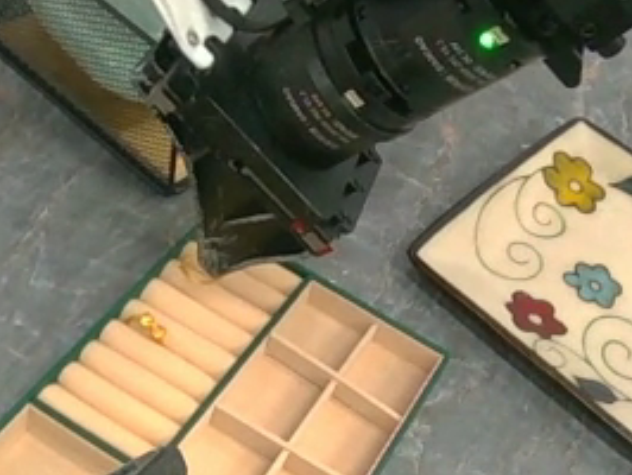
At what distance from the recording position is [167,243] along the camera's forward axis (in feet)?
1.757

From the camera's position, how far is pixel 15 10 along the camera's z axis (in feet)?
1.961

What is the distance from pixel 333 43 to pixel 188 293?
0.202 m

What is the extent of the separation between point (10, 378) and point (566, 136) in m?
0.398

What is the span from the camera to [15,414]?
426 millimetres

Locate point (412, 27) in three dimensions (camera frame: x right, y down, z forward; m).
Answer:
(0.032, -0.067, 0.308)

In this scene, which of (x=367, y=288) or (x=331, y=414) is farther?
(x=367, y=288)

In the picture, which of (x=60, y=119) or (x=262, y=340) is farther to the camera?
(x=60, y=119)

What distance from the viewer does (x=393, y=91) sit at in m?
0.328

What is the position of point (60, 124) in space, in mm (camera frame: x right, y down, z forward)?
(-148, -64, 579)

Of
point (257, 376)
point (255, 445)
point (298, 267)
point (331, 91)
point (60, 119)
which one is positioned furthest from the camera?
point (60, 119)

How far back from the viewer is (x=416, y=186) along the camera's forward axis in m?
0.609

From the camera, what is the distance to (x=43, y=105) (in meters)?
0.585

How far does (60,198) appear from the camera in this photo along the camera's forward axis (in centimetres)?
54.1

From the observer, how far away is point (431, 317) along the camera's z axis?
21.19 inches

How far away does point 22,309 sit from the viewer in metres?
0.487

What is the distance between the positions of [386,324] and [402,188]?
129 millimetres

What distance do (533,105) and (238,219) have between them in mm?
355

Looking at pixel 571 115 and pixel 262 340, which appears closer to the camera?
pixel 262 340

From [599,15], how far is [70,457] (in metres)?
0.300

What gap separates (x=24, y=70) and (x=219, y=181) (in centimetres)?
25.1

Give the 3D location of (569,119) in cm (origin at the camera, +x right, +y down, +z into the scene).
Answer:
(18.8, -8.7, 69.1)

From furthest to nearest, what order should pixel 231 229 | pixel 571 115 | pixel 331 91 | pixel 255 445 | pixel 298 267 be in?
pixel 571 115, pixel 298 267, pixel 255 445, pixel 231 229, pixel 331 91
